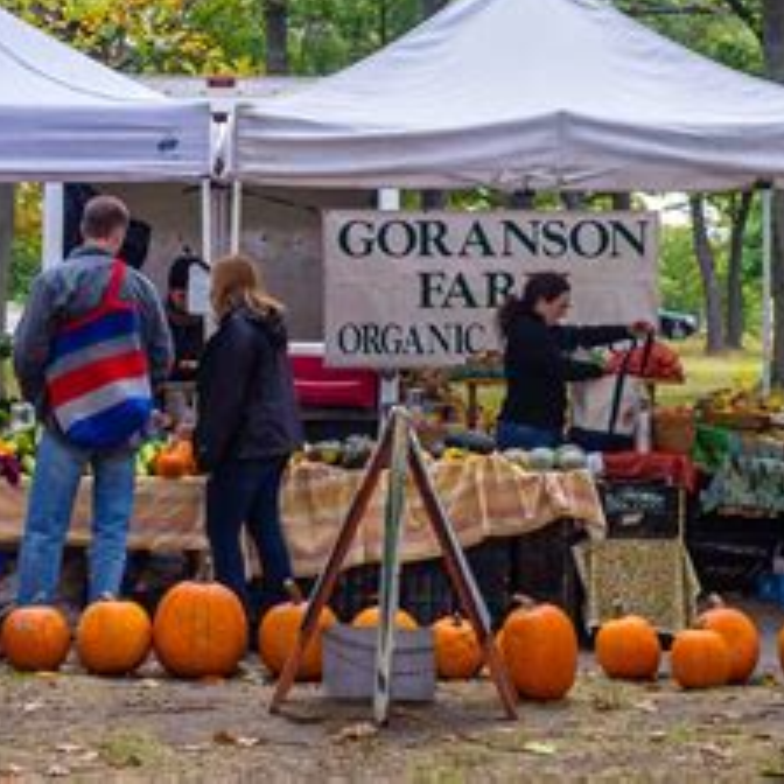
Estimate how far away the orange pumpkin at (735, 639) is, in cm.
1008.6
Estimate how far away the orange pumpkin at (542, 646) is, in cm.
950.0
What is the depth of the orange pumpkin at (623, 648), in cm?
1029.7
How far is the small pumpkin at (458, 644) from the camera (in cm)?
985.9
